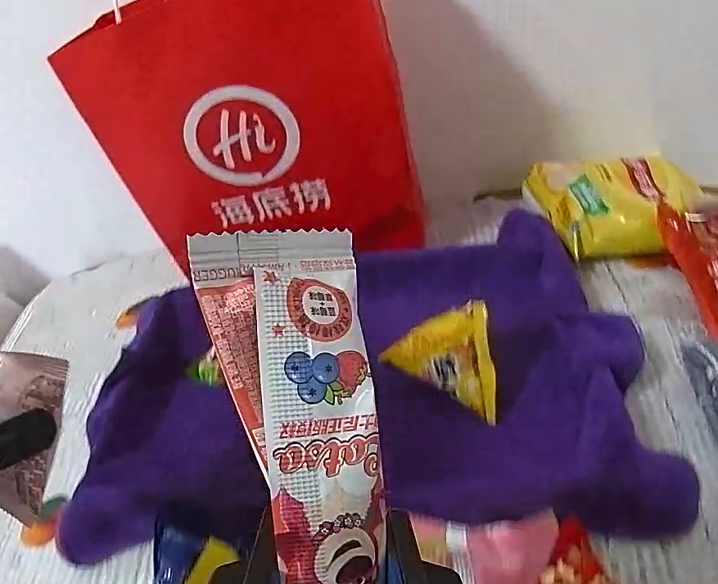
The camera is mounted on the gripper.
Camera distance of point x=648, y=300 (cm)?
Estimated at 35.5 centimeters.

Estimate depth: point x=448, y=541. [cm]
Its depth is about 18.1 centimeters.

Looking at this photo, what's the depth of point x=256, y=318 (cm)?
Somewhere near 10.1 centimeters.

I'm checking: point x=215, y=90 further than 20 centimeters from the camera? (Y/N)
Y.

